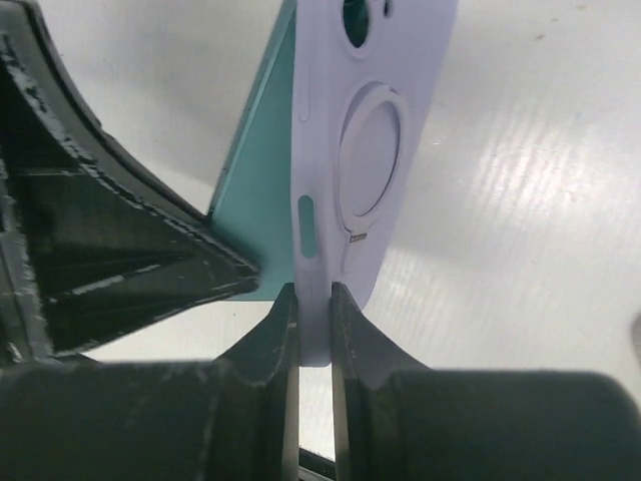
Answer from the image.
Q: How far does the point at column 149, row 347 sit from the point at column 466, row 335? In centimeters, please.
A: about 21.0 centimetres
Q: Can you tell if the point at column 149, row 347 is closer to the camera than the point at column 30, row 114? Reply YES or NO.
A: NO
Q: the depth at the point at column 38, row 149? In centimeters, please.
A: about 9.5 centimetres
